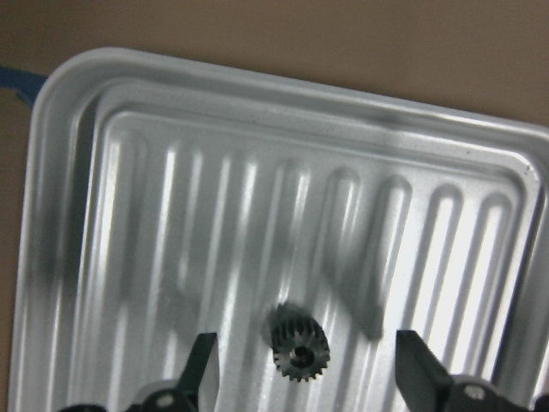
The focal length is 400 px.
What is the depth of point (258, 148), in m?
0.149
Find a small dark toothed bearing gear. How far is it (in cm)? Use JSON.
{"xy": [300, 342], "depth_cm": 14.8}
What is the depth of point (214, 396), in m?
0.140
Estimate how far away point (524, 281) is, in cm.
16.1
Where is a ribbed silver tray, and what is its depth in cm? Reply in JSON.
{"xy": [201, 195], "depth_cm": 15.0}
